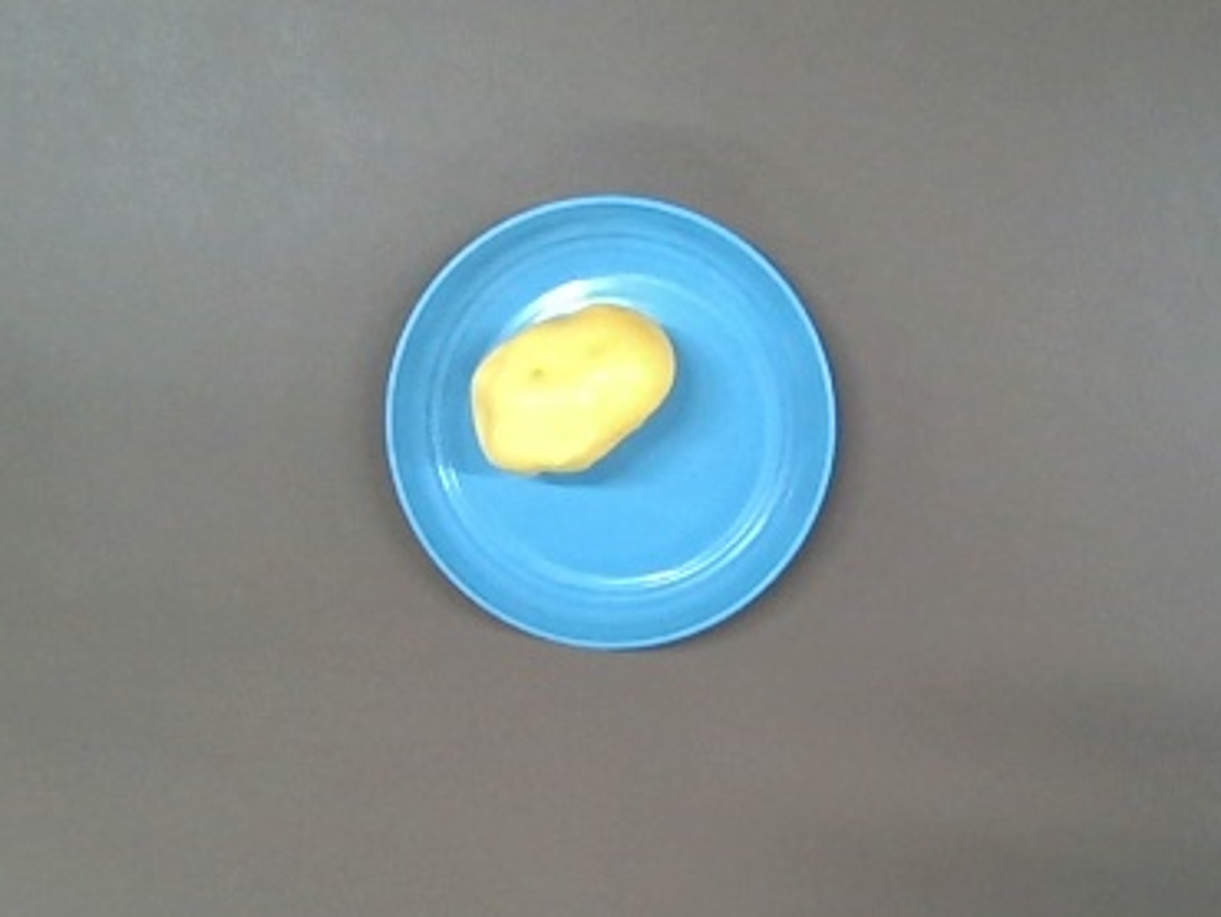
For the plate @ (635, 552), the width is 202 mm.
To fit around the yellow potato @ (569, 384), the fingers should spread 61 mm.
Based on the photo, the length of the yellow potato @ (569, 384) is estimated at 88 mm.
